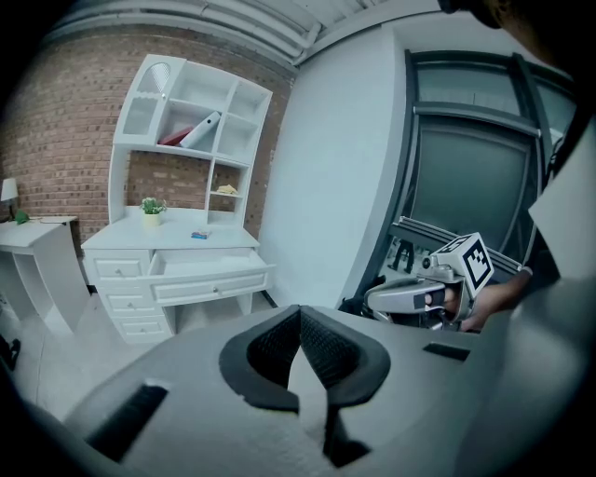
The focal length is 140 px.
[request] Depth check: which is nearer the camera, the spot at pixel (361, 272) or the spot at pixel (287, 172)? Tell me briefly.
[reply] The spot at pixel (361, 272), I think.
[request] Depth check: which is nearer the camera, the spot at pixel (303, 154) or the spot at pixel (409, 320)? Tell me briefly.
[reply] The spot at pixel (409, 320), I think.
[request] Depth check: which is nearer the camera, the spot at pixel (211, 234) or the spot at pixel (376, 189)? Tell me briefly.
[reply] The spot at pixel (376, 189), I think.
[request] How far does the camera sit from the spot at pixel (237, 209), in mm? Tell me briefly.
[reply] 1194 mm from the camera.
[request] Estimate how far the spot at pixel (211, 234) lies from the spot at pixel (287, 172) in the physical scene. (in mm) Tell me briefly.
[reply] About 817 mm.
[request] What's the 3D distance the spot at pixel (303, 154) to the spot at pixel (361, 272), in mm? Tell me briefly.
[reply] Around 996 mm, point to point.
